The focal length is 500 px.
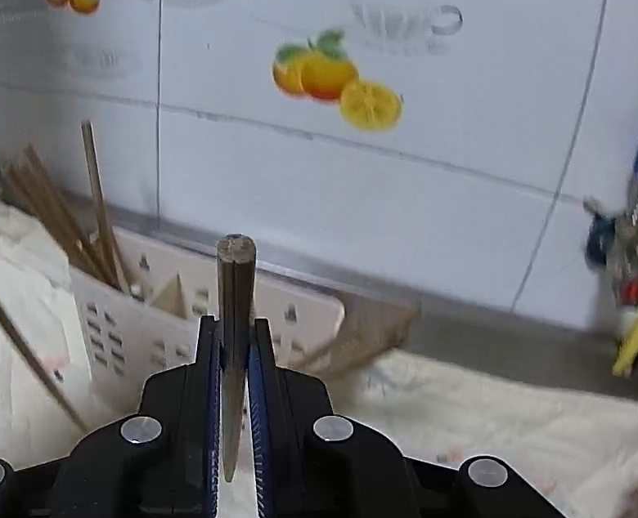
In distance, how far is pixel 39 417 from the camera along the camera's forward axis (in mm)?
367

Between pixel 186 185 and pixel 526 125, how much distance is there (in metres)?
0.288

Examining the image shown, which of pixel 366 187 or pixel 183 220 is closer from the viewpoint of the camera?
pixel 366 187

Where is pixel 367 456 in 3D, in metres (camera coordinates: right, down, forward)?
(0.009, 0.032, 0.077)

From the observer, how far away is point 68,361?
42.3 cm

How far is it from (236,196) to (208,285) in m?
0.091

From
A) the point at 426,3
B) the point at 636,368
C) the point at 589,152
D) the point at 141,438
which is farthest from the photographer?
the point at 636,368

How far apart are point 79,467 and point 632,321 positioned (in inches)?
17.75

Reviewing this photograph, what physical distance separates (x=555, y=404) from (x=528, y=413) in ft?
0.085

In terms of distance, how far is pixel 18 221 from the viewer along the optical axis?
1.451 ft

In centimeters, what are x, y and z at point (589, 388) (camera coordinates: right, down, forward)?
(24.9, 12.0, 40.0)

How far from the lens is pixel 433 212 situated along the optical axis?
0.387 metres

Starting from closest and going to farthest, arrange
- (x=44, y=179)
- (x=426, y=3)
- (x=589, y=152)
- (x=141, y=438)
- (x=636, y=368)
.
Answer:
(x=141, y=438)
(x=44, y=179)
(x=426, y=3)
(x=589, y=152)
(x=636, y=368)

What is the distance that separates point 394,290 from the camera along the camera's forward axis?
0.421m

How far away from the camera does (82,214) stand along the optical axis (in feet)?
1.461

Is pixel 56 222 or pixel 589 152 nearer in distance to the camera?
pixel 56 222

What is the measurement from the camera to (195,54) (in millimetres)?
364

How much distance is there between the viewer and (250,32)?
34.5 centimetres

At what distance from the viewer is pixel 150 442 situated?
75mm

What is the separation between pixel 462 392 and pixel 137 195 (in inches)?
13.69

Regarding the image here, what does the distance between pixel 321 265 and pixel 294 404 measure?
34.2cm

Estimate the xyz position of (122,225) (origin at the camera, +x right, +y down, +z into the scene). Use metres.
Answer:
(-0.180, -0.030, 0.438)
